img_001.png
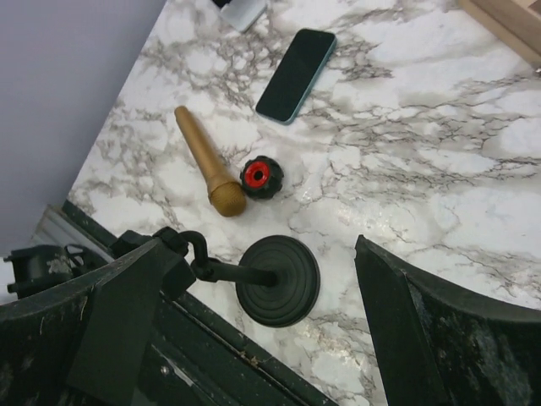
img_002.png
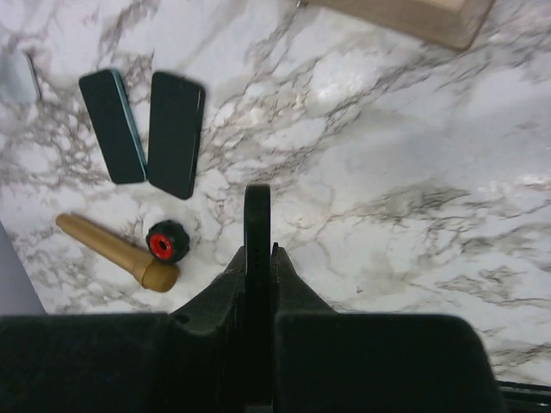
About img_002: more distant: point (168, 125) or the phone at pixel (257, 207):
point (168, 125)
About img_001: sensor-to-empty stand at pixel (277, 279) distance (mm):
401
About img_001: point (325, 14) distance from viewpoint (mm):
496
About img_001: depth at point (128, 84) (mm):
698
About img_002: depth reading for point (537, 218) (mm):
283
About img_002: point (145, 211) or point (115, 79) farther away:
point (145, 211)
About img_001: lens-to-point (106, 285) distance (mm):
98
